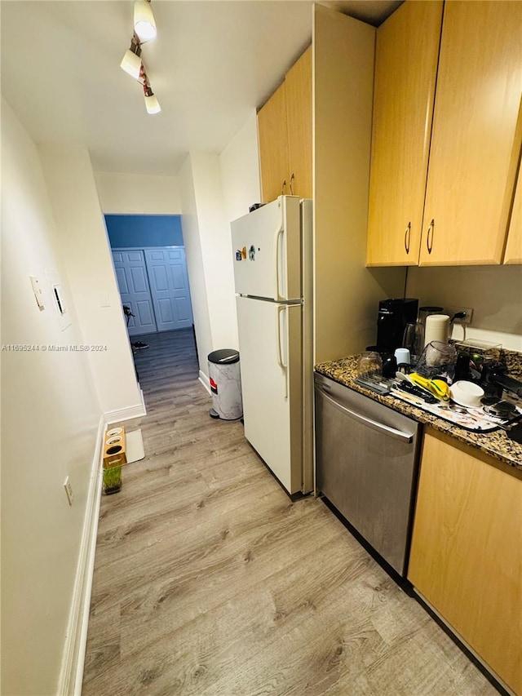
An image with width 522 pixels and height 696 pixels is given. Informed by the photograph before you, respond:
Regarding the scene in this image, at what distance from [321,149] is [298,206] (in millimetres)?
281

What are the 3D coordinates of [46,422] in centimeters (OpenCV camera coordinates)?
(-103, 36, 131)

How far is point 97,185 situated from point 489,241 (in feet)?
11.0

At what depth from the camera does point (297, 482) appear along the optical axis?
176 cm

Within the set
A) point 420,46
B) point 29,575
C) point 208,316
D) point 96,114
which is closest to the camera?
point 29,575

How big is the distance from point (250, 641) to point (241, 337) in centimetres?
158

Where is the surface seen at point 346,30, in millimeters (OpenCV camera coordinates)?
(385, -1435, 1233)

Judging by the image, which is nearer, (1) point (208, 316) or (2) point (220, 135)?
(2) point (220, 135)

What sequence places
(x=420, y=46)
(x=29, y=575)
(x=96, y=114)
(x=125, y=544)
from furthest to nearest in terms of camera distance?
(x=96, y=114) > (x=125, y=544) > (x=420, y=46) > (x=29, y=575)

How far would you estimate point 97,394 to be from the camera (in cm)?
282

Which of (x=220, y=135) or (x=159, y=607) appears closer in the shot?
(x=159, y=607)

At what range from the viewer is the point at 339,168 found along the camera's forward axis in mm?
1352

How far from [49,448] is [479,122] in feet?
7.26

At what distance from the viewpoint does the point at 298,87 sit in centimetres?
142

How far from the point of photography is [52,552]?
3.62ft

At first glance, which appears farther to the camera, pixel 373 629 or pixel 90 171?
pixel 90 171

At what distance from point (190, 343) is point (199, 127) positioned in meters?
3.97

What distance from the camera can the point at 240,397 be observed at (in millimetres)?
2762

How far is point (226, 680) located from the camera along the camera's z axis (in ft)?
3.38

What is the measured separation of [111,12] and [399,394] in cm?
202

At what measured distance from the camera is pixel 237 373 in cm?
269

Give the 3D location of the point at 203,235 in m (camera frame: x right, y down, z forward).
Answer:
(-0.59, -1.15, 2.79)

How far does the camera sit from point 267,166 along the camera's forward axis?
6.25 ft
